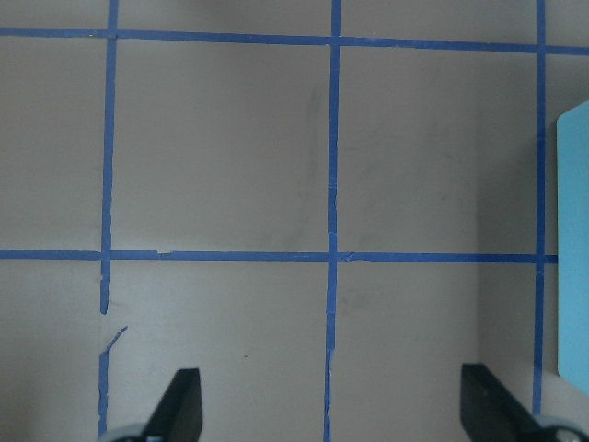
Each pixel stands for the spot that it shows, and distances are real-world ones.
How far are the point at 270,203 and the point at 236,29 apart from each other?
193 millimetres

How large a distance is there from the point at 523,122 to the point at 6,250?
586 mm

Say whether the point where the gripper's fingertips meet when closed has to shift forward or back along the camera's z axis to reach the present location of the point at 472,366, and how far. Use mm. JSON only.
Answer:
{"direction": "back", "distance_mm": 19}

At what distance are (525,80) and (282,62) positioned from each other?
27.5 cm

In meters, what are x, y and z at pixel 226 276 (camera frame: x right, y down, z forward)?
(-0.076, 0.061, 0.468)

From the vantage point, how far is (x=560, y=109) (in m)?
0.486

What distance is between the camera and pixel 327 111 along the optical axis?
1.552 feet

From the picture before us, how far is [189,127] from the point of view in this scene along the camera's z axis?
466 millimetres

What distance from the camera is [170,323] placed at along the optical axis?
46.5 cm

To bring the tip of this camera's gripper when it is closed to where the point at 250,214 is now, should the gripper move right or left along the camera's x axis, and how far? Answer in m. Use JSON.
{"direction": "left", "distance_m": 0.062}

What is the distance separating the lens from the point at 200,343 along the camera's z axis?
46.7 centimetres

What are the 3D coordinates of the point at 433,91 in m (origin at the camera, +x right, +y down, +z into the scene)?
(0.154, -0.145, 0.479)

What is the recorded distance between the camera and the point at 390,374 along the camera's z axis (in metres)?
0.477

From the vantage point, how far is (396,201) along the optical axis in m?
0.477

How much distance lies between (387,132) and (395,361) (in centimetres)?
25.5

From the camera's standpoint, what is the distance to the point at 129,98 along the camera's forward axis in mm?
463

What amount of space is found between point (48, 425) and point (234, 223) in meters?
0.297

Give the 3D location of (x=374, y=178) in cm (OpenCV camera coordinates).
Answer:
(8.6, -4.8, 47.6)

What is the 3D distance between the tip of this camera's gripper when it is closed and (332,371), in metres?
0.333

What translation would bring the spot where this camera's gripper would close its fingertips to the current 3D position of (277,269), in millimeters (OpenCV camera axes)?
(-33, -5, 310)

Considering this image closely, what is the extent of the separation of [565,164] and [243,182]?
0.353 metres

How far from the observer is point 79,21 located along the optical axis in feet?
1.510
